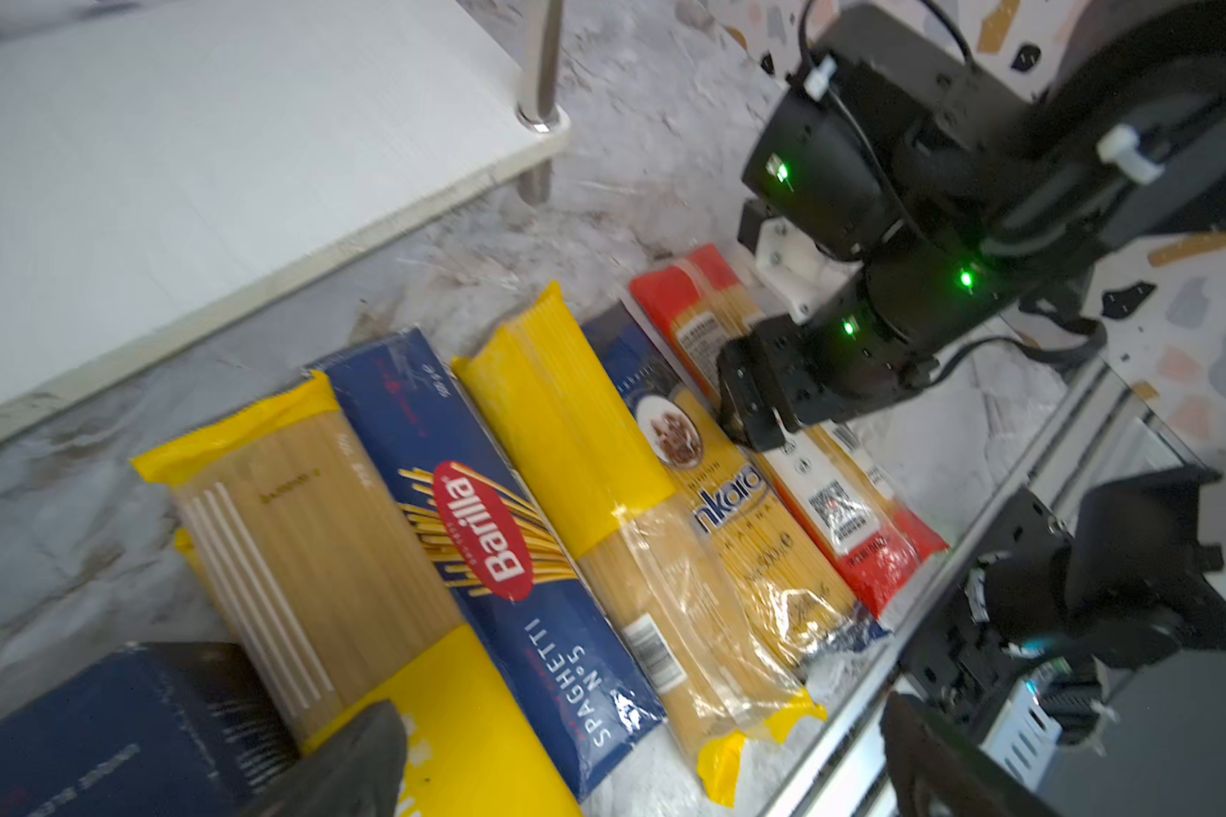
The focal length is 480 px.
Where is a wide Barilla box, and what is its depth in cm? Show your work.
Location: (589, 703)
Edge pixels: (368, 344), (622, 757)
Size in pixels = √((622 − 368)² + (757 − 344)²) = 485 px
Physical size ≈ 25.8 cm
Distance = focal length × physical size ÷ size in pixels = 480 × 25.8 ÷ 485 = 25.5 cm
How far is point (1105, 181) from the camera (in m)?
0.132
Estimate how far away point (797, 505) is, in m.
0.346
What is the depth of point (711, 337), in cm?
36.0
